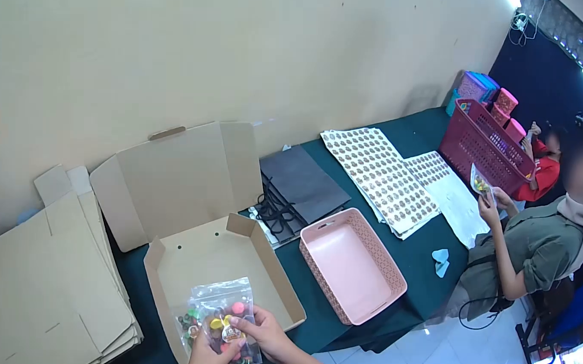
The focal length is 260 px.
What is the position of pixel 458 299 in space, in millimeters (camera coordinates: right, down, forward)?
(662, 414, 784)

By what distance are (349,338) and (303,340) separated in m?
0.178

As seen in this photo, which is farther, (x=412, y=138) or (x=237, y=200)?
(x=412, y=138)

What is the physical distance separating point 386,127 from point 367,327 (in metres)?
1.009

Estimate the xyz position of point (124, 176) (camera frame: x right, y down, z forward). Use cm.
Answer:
(-43.9, -2.6, 59.4)

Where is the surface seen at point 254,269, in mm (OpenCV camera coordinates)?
(-104, 254, 730)

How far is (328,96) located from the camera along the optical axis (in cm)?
103.2

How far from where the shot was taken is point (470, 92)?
4.920 feet

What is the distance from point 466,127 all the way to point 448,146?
0.536ft

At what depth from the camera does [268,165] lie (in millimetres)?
929

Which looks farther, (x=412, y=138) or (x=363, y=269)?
(x=412, y=138)

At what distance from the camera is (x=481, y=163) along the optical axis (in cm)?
109.4

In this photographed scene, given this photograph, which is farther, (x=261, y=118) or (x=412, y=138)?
(x=412, y=138)

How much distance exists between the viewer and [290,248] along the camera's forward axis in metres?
0.780

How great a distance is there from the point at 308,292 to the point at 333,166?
1.632 ft

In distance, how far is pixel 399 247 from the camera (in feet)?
2.748

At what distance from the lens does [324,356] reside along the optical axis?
124.0cm

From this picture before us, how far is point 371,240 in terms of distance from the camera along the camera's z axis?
0.813 metres

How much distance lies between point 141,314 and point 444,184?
4.373 ft

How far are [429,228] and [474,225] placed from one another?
329 millimetres

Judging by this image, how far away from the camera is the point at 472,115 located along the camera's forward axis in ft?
4.367
